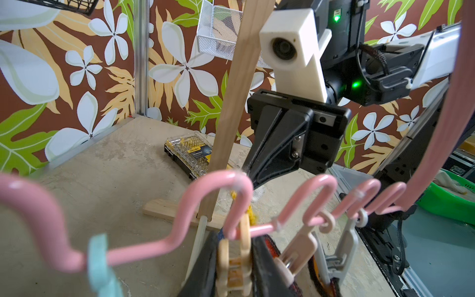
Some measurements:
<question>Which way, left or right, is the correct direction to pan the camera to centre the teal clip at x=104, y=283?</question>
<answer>left</answer>
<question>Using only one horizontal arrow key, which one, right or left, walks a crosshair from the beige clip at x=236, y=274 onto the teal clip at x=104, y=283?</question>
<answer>left</answer>
